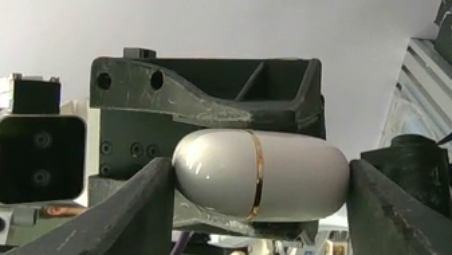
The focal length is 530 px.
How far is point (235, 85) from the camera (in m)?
0.221
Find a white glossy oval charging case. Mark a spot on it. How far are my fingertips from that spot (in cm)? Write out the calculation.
Where the fingertips would meet: pixel (260, 167), depth ≈ 14.9 cm
White glossy oval charging case: pixel (242, 173), depth ≈ 12.8 cm
Ahead = object depth − fingertip depth = 12.8 − 14.9 = -2.1 cm
Right of the fingertips ≈ -0.4 cm
Down from the fingertips ≈ -0.1 cm
Total distance = √(ahead² + right² + down²) = √((-2.1)² + (-0.4)² + (-0.1)²) = 2.1 cm
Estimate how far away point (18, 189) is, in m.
0.238
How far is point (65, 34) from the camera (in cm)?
69.9
